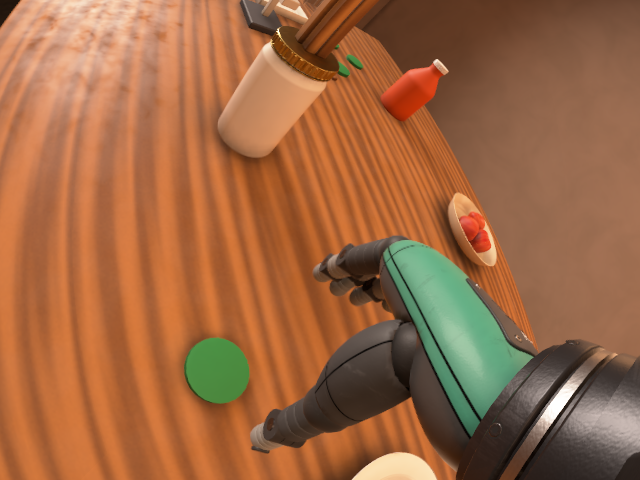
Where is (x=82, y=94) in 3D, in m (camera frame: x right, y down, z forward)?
(-0.325, -0.199, 0.313)

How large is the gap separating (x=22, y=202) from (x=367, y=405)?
0.36 metres

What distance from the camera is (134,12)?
17.10 inches

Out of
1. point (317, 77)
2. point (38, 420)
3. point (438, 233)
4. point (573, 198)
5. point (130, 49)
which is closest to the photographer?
point (38, 420)

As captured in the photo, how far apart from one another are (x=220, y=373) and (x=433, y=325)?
10.26 inches

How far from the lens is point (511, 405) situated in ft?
0.17

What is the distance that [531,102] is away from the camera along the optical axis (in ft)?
6.33

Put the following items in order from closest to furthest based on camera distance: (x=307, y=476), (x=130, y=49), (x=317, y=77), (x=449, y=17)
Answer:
(x=307, y=476), (x=317, y=77), (x=130, y=49), (x=449, y=17)

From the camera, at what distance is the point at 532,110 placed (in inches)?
76.20

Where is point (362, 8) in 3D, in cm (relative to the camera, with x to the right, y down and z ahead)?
(4.8, -26.1, 28.6)

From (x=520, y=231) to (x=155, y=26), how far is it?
2.53 metres

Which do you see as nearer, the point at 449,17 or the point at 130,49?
the point at 130,49

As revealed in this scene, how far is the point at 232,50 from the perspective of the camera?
559mm

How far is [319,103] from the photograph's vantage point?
65.7cm

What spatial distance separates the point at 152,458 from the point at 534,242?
255.9 centimetres

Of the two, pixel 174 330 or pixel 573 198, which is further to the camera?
pixel 573 198

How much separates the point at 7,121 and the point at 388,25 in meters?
3.64

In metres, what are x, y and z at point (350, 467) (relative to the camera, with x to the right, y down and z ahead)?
(0.038, 0.285, 0.322)

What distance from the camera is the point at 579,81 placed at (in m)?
1.59

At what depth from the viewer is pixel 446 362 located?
74 mm

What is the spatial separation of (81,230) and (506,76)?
2867mm

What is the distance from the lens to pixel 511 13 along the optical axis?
6.166 feet

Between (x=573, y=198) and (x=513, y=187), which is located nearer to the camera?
(x=573, y=198)
